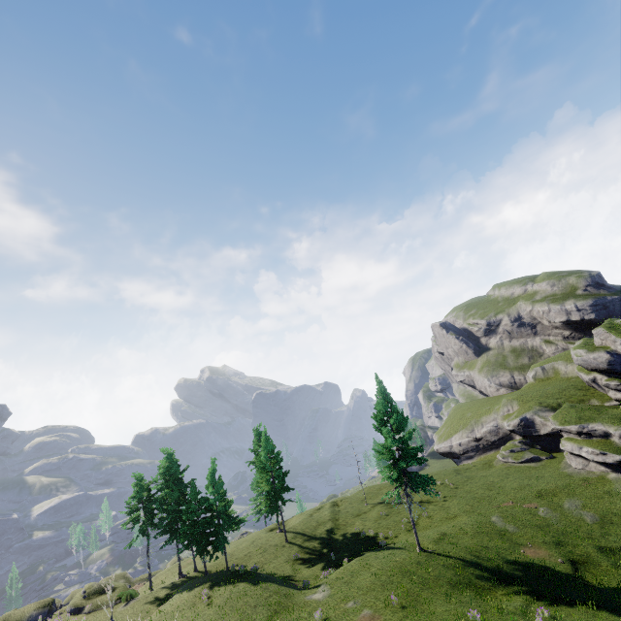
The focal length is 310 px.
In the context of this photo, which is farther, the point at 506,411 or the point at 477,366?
the point at 477,366

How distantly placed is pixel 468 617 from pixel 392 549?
10.4 metres

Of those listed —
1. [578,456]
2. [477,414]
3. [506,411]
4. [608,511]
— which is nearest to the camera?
[608,511]

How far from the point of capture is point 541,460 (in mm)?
41812

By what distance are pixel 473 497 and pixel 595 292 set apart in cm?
4856

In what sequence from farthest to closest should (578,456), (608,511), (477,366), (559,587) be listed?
(477,366) > (578,456) > (608,511) > (559,587)

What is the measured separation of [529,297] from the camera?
68.4 metres

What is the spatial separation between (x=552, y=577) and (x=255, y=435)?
3314cm

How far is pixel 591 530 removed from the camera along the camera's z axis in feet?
88.3

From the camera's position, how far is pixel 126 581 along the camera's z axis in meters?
59.1

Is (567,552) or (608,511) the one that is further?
(608,511)

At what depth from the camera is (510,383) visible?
62281 millimetres

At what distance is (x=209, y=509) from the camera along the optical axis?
33656 mm

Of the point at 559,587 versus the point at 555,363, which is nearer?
the point at 559,587

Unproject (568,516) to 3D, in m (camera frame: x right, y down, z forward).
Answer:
(24.45, 19.57, 29.47)

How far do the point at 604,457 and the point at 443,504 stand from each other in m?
17.7

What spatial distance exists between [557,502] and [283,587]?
28420 mm

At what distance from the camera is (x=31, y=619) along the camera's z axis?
3431 cm

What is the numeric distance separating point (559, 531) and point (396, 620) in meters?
19.1

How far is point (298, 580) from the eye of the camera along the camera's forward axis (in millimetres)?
27234

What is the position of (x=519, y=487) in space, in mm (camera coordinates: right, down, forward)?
(24160, 20460, 35875)

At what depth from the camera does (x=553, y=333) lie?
2462 inches

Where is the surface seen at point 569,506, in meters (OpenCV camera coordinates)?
(25.60, 19.45, 30.73)
